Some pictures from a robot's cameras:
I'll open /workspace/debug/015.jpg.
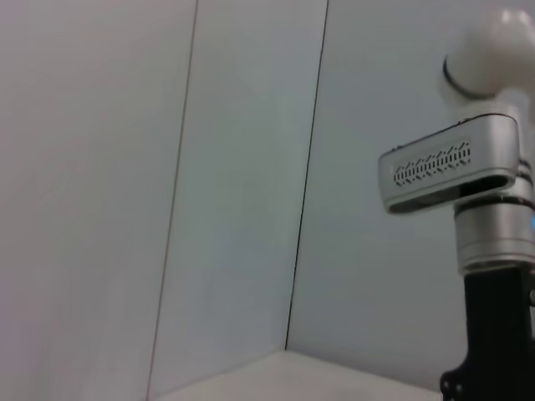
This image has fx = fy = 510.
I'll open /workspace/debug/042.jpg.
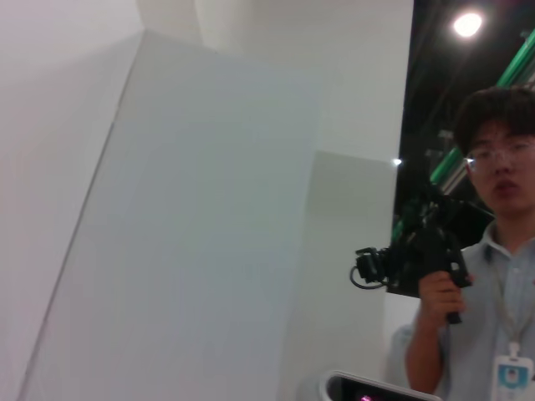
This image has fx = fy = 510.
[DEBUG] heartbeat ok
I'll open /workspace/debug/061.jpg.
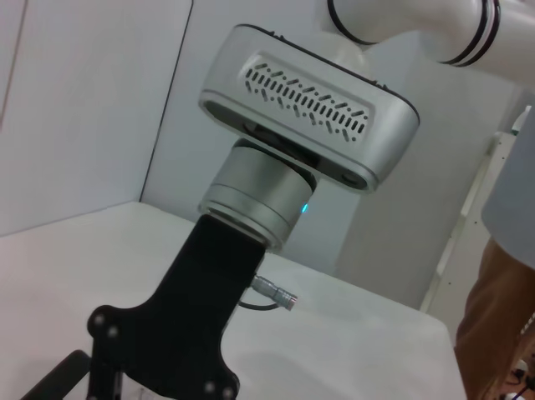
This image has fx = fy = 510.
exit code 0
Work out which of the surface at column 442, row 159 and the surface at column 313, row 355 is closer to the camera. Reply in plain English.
Should be the surface at column 313, row 355.
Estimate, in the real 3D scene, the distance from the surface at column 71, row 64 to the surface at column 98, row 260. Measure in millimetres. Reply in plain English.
Close to 242 mm.
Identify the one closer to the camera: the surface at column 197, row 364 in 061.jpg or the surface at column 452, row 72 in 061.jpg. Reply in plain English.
Pretty sure it's the surface at column 197, row 364 in 061.jpg.
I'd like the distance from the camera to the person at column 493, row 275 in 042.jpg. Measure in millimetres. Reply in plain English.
Roughly 1024 mm from the viewpoint.
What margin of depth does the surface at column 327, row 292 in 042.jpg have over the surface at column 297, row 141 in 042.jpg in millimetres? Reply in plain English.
864 mm, approximately.
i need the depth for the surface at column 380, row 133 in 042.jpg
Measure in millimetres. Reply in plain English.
Somewhere near 2103 mm.
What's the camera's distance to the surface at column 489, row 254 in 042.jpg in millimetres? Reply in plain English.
Looks like 1058 mm.
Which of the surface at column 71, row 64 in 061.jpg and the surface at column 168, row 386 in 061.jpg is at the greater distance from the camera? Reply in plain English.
My answer is the surface at column 71, row 64 in 061.jpg.
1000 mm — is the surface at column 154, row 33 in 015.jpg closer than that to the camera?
yes
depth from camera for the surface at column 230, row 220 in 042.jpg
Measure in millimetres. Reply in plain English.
Close to 884 mm.
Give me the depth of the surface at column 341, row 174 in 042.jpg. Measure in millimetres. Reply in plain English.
Close to 2019 mm.
